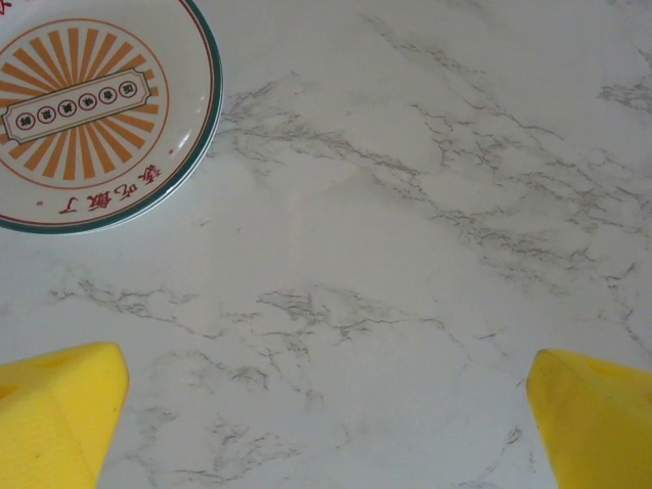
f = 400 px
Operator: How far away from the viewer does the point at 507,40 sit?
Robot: 12.5 in.
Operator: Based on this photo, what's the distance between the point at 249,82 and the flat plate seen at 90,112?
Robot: 4.4 in.
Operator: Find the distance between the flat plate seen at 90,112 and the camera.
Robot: 10.9 in.
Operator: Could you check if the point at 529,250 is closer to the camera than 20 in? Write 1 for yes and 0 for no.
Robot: 1
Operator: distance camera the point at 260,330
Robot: 10.9 in.
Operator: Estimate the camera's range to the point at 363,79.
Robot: 12.0 in.
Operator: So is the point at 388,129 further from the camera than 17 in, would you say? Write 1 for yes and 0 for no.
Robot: 0
